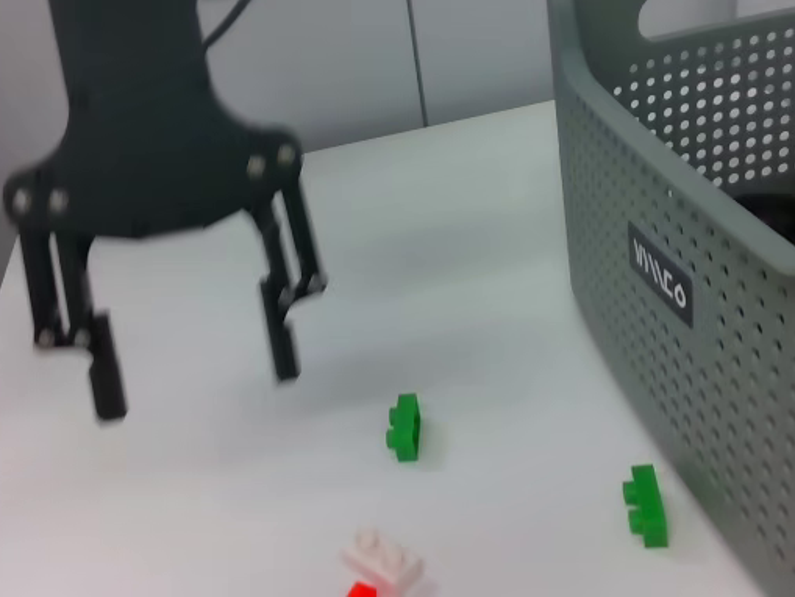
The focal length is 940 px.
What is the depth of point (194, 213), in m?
0.36
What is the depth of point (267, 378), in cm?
51.2
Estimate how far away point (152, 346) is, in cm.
55.4
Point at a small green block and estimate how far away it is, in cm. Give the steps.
Pixel: (645, 511)
Edge pixels: (637, 466), (652, 547)
Apparent size = sqrt((652 - 637)**2 + (547 - 466)**2) = 82 px
Physical size ~ 3.3 cm
Distance = focal length * physical size / apparent size = 940 * 3.3 / 82 = 37.8 cm
